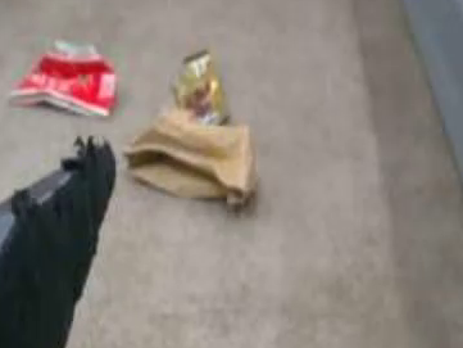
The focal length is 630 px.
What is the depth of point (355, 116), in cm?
106.7
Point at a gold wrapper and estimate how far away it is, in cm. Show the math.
Pixel: (198, 85)
Edge pixels: (174, 97), (221, 85)
Span in pixels = sqrt((221 - 174)^2 + (97 - 85)^2) = 49 px
Real span: about 8.0 cm
Distance from the camera = focal length * real span / span in pixels = 630 * 8.0 / 49 = 102.9 cm
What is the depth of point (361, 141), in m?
1.001
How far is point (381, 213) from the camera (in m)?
0.862
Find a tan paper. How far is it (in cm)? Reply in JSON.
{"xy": [189, 158], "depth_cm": 83.4}
